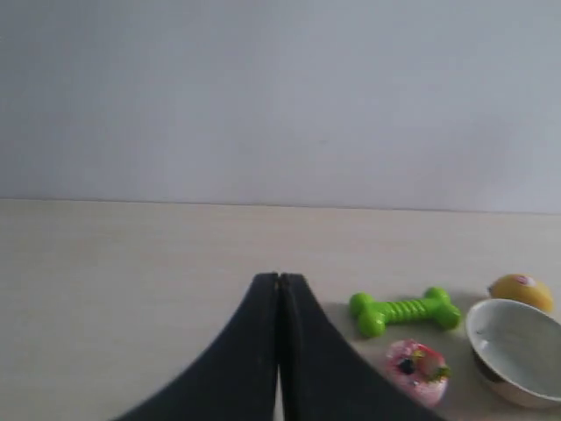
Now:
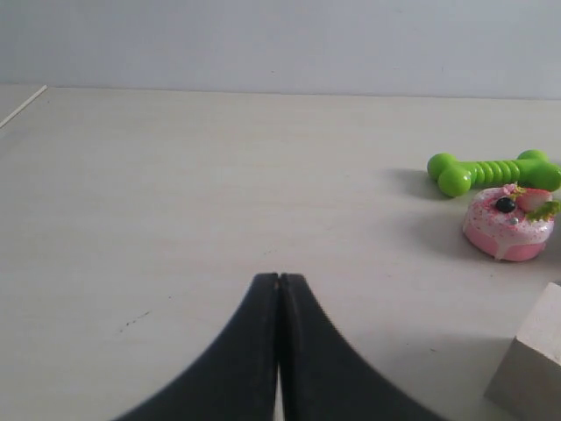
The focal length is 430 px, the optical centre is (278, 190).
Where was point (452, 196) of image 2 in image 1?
[370, 337]
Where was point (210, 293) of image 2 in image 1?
out of view
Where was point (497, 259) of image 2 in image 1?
hidden
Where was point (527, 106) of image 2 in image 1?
[438, 220]
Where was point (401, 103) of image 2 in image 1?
[330, 218]
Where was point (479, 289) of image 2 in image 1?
out of view
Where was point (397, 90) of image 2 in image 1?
[328, 203]
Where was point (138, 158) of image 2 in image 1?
[82, 298]
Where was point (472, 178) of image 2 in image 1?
[385, 319]
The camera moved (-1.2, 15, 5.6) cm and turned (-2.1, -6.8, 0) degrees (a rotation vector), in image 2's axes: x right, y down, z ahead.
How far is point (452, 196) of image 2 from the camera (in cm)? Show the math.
In image 1: (370, 337)
Lens distortion: small
Corrected for the turn = (370, 337) rotated by (2.1, 6.8, 0) degrees = (424, 324)
Parallax in y = 324 − 196 = 128 px
Pixels from centre = 324 − 190 = 134 px
Depth = (focal length × move down − pixels from centre × move ahead) / parallax = (430 × 15 − 134 × 5.6) / 128 = (6450 − 750.4) / 128 = 5699.6 / 128 = 44.5 cm
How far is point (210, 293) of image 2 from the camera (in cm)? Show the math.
In image 1: out of view, so can't triangulate
Estimated depth ≈ 34.4 cm
